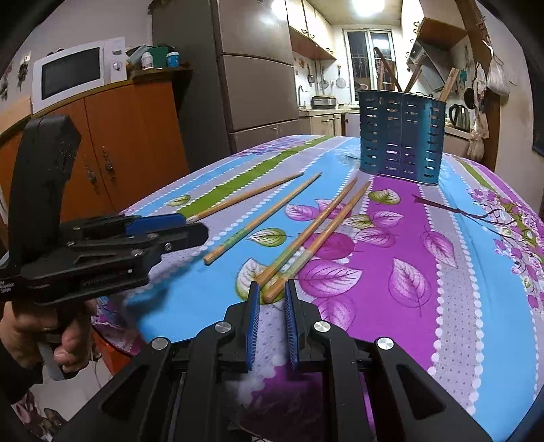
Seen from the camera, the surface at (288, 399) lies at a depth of 7.4 cm.
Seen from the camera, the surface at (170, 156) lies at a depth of 80.4 cm.
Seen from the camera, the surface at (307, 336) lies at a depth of 7.6 cm.
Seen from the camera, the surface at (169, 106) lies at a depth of 71.6 cm.
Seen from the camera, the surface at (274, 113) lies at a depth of 91.7 cm.
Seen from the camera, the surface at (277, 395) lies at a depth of 7.6 cm.
